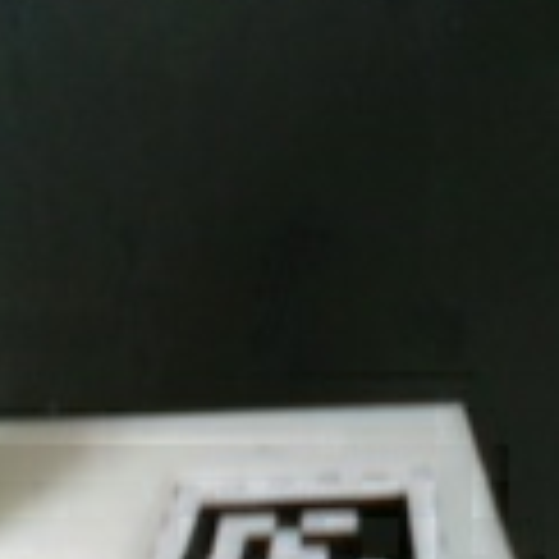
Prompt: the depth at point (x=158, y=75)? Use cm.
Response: 13.7 cm

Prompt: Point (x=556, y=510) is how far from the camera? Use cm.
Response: 13.8 cm

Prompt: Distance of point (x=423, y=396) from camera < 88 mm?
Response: no

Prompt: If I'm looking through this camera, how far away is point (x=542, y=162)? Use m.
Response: 0.133 m

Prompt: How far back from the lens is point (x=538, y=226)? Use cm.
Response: 13.4 cm

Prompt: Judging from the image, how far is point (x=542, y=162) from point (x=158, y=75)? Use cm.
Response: 7.2 cm

